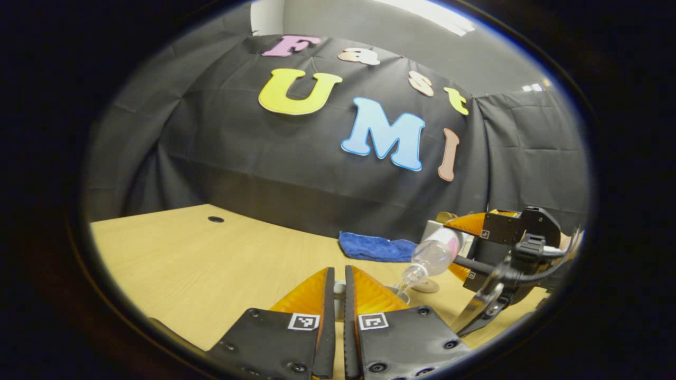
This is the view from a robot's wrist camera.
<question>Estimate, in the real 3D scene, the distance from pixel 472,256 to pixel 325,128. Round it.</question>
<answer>I'd say 117 centimetres.</answer>
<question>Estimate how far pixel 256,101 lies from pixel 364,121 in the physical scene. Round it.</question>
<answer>Estimated: 49 centimetres.</answer>
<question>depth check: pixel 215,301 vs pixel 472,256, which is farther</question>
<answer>That would be pixel 472,256.</answer>
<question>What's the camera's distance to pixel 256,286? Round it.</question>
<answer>21 centimetres or so.</answer>
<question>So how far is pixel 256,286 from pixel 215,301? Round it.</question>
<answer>Somewhere around 8 centimetres.</answer>
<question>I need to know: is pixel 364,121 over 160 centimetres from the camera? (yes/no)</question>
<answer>No</answer>
